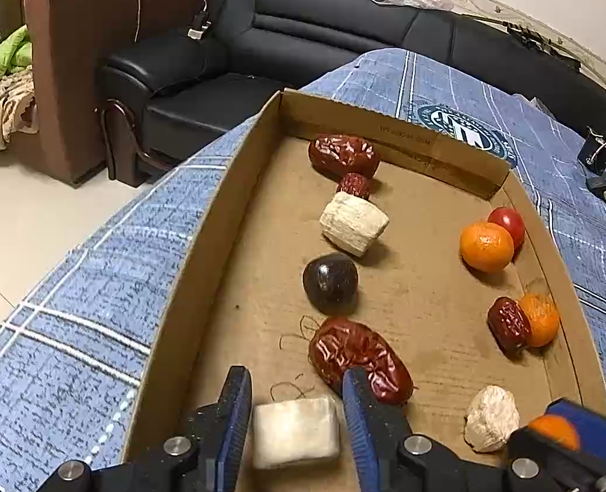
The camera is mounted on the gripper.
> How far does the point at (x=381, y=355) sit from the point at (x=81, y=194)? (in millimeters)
1541 mm
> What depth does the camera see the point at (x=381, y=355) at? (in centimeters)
12.8 cm
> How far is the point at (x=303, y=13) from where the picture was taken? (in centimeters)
122.9 cm
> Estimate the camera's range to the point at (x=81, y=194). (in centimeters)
130.5 cm
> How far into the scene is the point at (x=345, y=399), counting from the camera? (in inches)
4.3 in
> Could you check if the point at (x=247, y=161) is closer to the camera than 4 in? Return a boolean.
false
